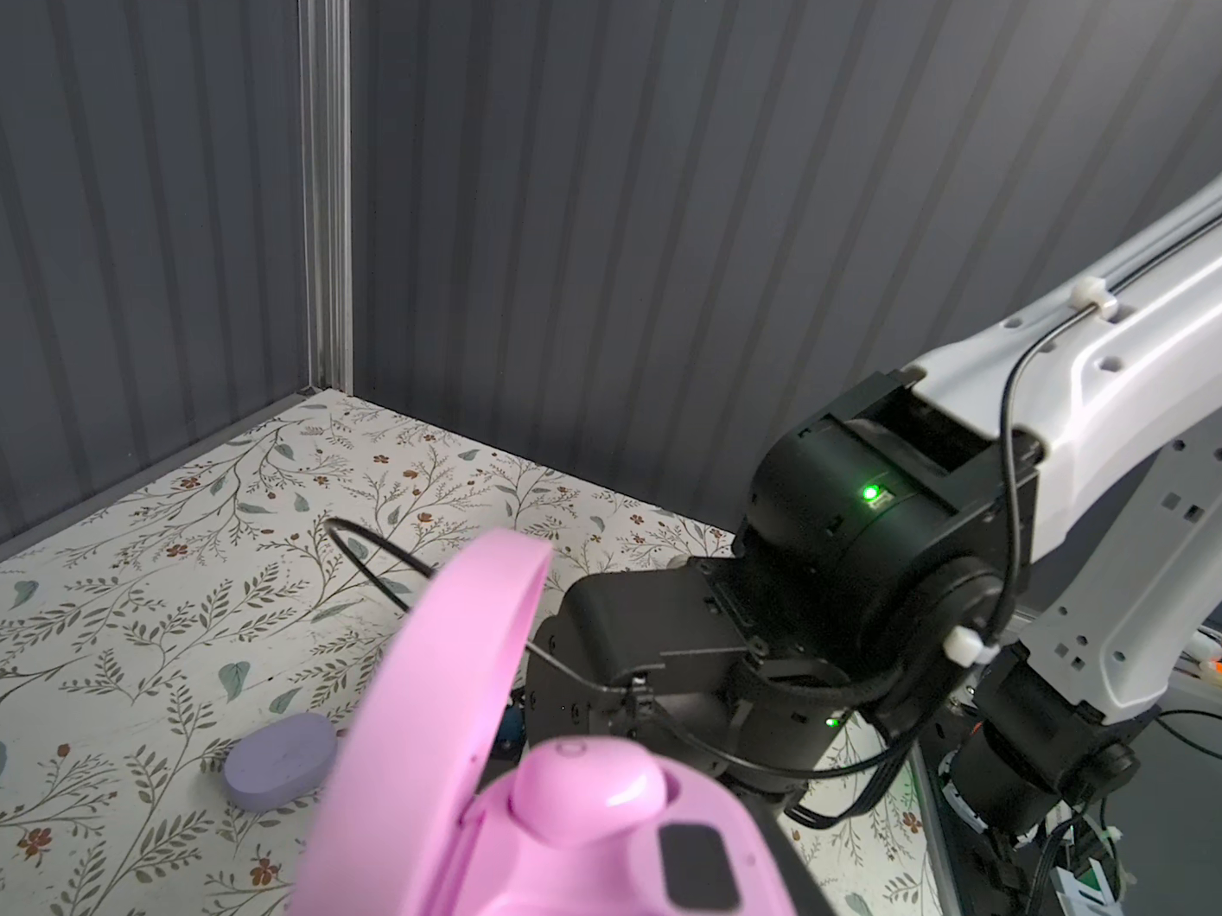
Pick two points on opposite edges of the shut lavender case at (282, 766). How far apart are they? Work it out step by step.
True size ≈ 4.5 cm
Edge pixels: (263, 727), (298, 798)
Apparent size = √((298 - 263)² + (798 - 727)²) = 79 px
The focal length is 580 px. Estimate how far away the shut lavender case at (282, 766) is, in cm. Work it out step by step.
Depth = focal length × true size / apparent size = 580 × 4.5 / 79 = 33.0 cm
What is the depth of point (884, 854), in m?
0.411
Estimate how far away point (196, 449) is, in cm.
58.8
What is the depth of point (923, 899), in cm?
39.2
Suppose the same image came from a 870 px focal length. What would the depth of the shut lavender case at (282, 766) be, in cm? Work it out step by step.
Depth = focal length × true size / apparent size = 870 × 4.5 / 79 = 49.6 cm
